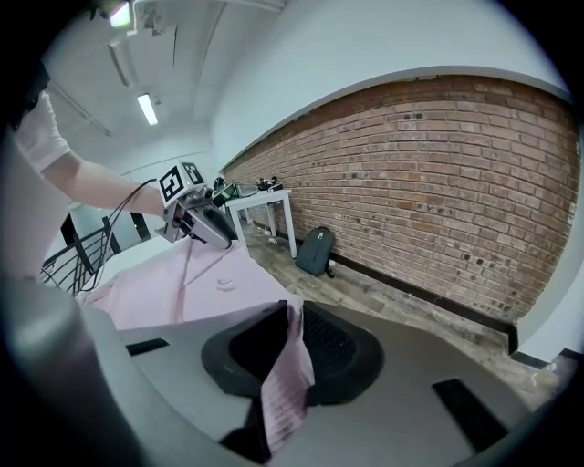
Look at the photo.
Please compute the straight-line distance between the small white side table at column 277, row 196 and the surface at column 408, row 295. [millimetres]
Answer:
roughly 1374 mm
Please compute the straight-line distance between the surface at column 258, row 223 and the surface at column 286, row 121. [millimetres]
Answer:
roughly 1884 mm
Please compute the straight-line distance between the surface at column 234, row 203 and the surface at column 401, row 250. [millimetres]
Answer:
roughly 1345 mm
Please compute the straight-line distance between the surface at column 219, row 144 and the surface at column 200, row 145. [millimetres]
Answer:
roughly 1097 mm
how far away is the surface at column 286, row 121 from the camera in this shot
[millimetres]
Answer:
roughly 1075 mm
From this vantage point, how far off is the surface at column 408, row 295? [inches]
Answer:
roughly 33 in
